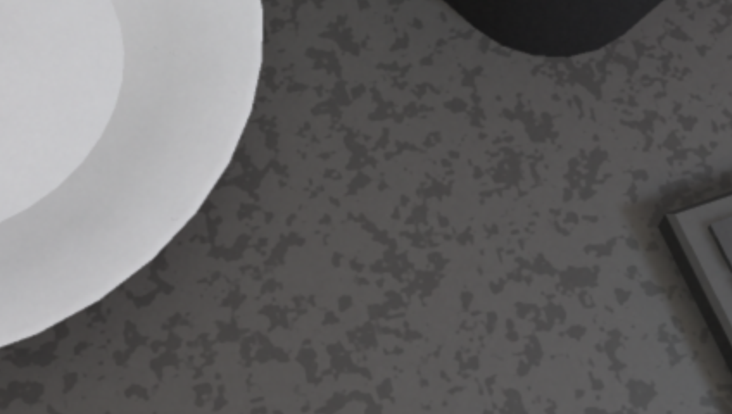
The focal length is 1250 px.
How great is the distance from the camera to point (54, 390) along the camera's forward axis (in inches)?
14.48

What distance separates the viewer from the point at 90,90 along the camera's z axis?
40.5cm

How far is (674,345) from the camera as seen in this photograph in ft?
1.239

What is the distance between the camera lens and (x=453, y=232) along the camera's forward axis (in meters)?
0.392

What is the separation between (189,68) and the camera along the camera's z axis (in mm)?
400

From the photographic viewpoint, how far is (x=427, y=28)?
0.423 meters

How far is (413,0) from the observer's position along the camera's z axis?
0.428 m

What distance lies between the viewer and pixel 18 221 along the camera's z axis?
1.261ft
